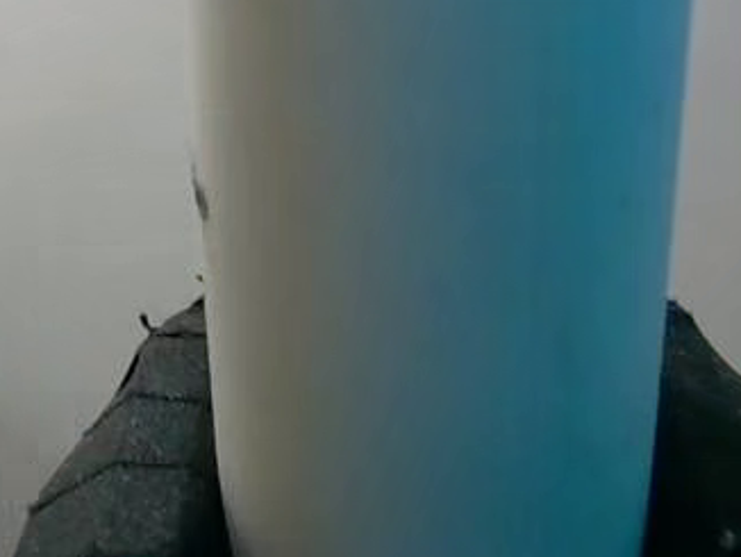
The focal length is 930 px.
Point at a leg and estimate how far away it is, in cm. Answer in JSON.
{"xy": [444, 187], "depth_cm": 5.5}
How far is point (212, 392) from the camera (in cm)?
6.7
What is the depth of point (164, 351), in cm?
7.8
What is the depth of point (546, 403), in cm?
5.8
